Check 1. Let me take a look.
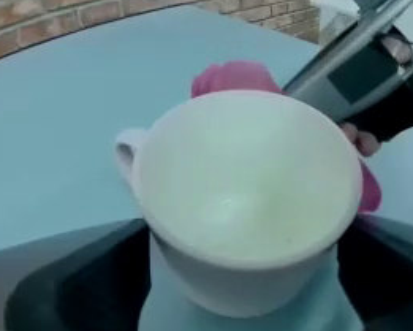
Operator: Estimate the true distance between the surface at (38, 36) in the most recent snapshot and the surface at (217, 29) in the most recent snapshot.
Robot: That's roughly 382 millimetres.
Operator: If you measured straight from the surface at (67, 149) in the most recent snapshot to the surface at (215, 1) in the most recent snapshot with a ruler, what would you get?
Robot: Around 620 millimetres, point to point.
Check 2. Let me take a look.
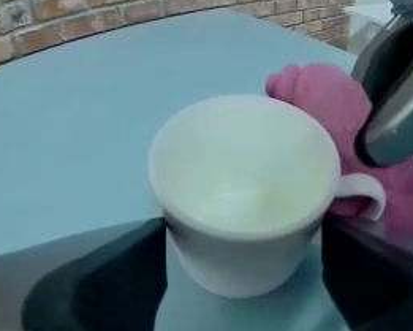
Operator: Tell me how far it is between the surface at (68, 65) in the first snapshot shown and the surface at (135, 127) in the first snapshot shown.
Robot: Approximately 216 millimetres.
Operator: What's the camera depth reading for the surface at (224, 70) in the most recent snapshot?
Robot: Close to 330 millimetres.
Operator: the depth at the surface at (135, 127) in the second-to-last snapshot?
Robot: The depth is 241 millimetres.
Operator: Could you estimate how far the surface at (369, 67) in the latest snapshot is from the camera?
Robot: About 114 millimetres.
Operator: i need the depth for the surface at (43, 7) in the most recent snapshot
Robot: Depth: 360 millimetres.
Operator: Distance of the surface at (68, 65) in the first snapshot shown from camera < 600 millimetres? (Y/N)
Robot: Y
